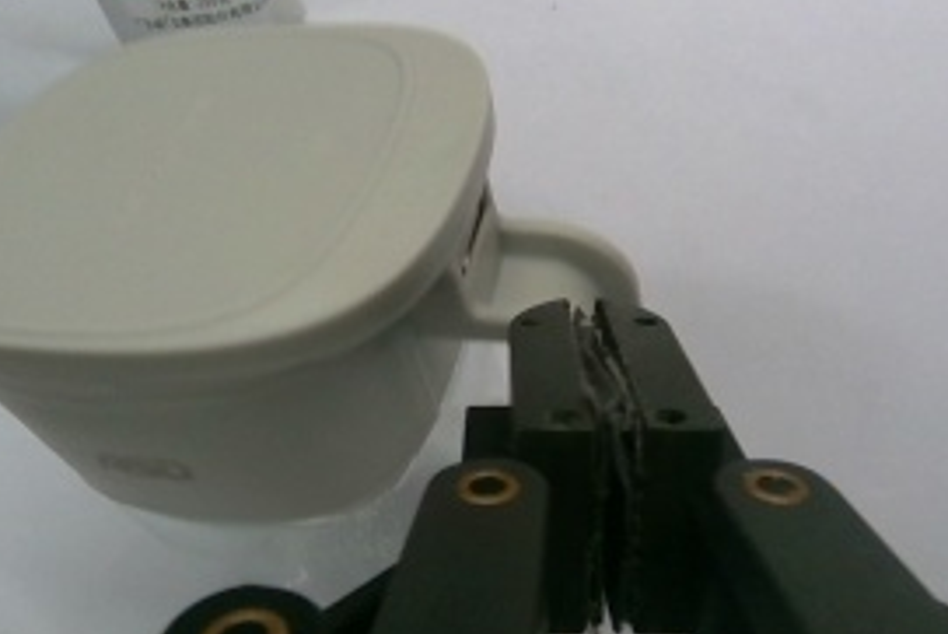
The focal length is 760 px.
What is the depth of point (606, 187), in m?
0.270
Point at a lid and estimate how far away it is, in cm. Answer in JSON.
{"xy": [127, 124], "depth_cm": 12.9}
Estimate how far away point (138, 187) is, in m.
0.118
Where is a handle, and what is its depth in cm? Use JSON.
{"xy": [564, 257], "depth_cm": 11.5}
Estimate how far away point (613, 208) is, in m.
0.262
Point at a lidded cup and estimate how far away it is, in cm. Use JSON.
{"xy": [197, 197], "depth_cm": 11.4}
